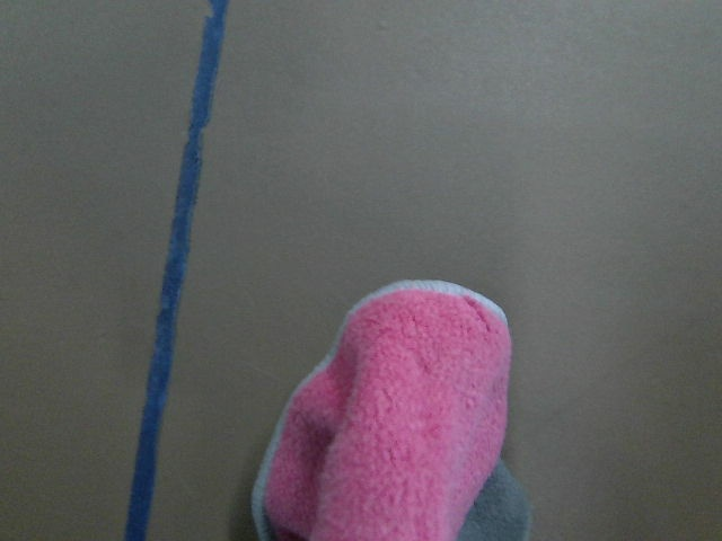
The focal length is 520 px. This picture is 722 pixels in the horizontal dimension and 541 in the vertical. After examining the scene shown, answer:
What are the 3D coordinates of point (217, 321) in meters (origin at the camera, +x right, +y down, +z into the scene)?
(-0.066, 0.024, 0.239)

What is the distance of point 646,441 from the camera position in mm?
234

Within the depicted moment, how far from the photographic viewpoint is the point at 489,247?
9.52 inches

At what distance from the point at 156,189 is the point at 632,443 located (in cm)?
24.7

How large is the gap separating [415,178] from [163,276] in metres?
0.13

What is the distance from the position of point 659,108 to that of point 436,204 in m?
0.12

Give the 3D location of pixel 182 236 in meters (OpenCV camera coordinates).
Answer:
(-0.084, -0.015, 0.242)

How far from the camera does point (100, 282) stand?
0.788 ft

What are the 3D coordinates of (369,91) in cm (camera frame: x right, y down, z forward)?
(0.3, -8.4, 24.8)

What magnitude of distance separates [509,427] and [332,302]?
0.10m

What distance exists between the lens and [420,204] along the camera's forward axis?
243 mm

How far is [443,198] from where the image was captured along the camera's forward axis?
0.799 ft

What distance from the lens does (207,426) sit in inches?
9.23

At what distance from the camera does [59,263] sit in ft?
0.79

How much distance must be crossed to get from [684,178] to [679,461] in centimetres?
13.0

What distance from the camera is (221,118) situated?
0.25m

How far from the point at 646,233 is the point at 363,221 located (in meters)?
0.13

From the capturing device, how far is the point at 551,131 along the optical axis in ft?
0.81
